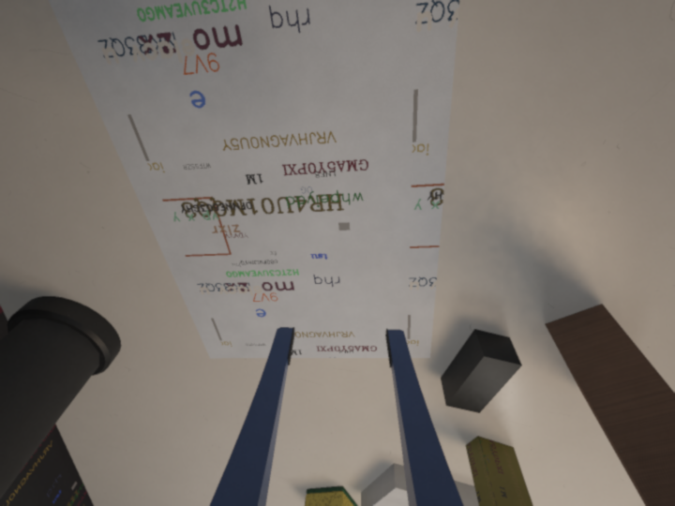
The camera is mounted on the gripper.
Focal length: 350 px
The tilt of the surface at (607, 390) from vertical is 0 deg.
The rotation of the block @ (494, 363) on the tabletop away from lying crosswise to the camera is 76 deg.
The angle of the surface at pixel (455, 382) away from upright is 0 deg.
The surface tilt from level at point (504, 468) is 90 deg.
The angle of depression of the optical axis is 55 deg.
